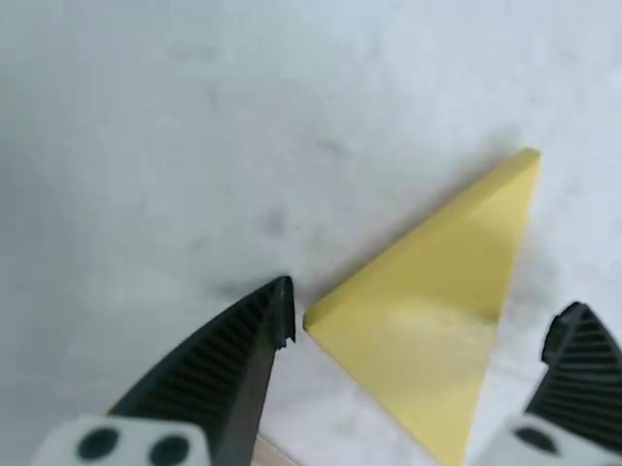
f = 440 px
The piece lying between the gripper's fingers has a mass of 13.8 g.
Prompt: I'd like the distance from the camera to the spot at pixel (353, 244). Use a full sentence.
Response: The spot at pixel (353, 244) lies at roughly 12.9 centimetres from the camera.

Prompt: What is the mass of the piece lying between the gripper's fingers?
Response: Its mass is 13.8 g.

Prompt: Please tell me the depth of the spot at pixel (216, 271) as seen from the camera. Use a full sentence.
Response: The spot at pixel (216, 271) appears at a camera distance of 13.2 centimetres.

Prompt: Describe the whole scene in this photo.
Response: A yellow triangular piece lies on a pale, faintly smudged surface. Two black gripper fingers with whitish parts at their bases reach in from the bottom left and bottom right, on either side of the piece. A small bit of something tan shows at the bottom edge.

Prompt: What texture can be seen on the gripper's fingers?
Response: Parallel ridges

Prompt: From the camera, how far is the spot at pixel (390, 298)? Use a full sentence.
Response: From the lens, the spot at pixel (390, 298) is about 12.9 centimetres away.

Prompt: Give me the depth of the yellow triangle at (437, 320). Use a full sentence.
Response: From where the picture was taken, the yellow triangle at (437, 320) is about 13.3 centimetres away.

